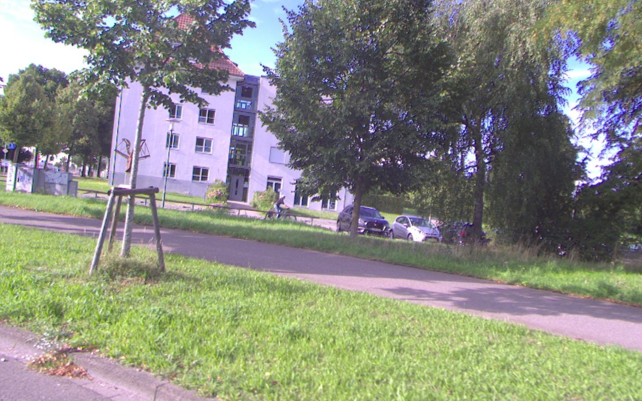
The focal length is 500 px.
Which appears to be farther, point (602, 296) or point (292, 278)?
point (602, 296)

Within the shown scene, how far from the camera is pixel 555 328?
7121 mm

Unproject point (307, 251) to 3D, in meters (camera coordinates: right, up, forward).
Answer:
(-0.34, -1.24, 12.47)

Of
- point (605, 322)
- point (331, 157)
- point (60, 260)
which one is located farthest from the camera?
point (331, 157)

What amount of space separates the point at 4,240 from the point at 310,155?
325 inches

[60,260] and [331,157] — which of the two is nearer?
[60,260]

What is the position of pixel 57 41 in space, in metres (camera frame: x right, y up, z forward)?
(-3.35, 1.94, 6.36)

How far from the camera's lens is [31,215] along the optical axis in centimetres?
1446

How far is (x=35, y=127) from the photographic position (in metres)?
54.2

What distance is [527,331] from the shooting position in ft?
21.3

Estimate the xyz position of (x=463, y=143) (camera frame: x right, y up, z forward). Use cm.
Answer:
(528, 201, 1840)

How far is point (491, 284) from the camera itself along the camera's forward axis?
10.3 meters

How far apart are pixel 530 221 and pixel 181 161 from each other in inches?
1388

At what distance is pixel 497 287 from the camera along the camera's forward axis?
1003cm

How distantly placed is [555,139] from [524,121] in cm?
261

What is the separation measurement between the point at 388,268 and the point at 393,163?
14.1 feet

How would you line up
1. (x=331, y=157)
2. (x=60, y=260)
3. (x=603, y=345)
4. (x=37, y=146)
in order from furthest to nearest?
(x=37, y=146)
(x=331, y=157)
(x=60, y=260)
(x=603, y=345)

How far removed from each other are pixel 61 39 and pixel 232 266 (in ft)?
14.7

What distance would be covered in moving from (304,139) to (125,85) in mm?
8251

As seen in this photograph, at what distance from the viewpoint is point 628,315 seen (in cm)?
853

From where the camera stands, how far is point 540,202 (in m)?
18.4

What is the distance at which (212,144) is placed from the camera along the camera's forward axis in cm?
4781

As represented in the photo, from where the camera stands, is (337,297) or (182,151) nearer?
(337,297)
